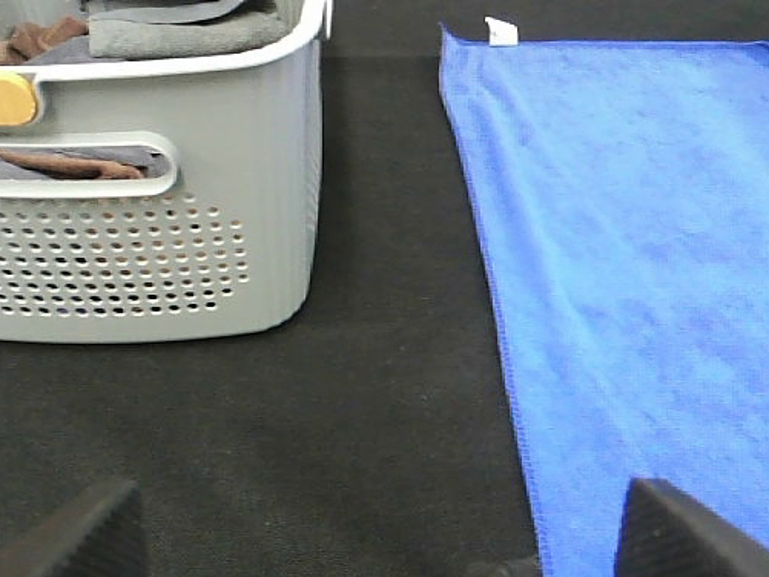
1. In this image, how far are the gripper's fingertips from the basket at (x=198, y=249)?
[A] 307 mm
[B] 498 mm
[A] 307 mm
